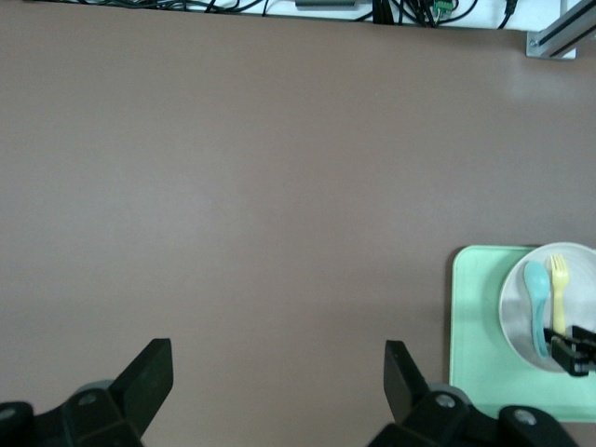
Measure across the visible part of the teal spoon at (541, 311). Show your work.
Physical size ~ 14.7 cm
Edges: (535, 261), (547, 356)
Apparent size = sqrt((547 - 535)**2 + (356 - 261)**2) = 96 px
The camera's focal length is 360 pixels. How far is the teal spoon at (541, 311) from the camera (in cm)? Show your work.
Depth = focal length * physical size / apparent size = 360 * 14.7 / 96 = 55.1 cm
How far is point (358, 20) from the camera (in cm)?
57.4
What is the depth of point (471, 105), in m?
0.58
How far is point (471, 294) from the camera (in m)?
0.56
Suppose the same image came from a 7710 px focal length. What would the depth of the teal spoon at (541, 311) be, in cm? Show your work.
Depth = focal length * physical size / apparent size = 7710 * 14.7 / 96 = 1180.6 cm
